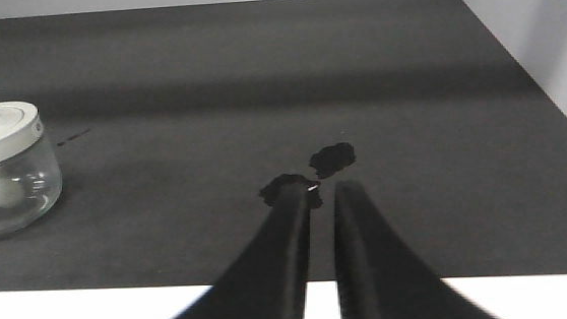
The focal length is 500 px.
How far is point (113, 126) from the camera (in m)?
0.537
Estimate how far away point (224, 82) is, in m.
0.618
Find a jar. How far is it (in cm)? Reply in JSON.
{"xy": [25, 174], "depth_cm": 38.8}
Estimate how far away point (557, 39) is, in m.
0.513
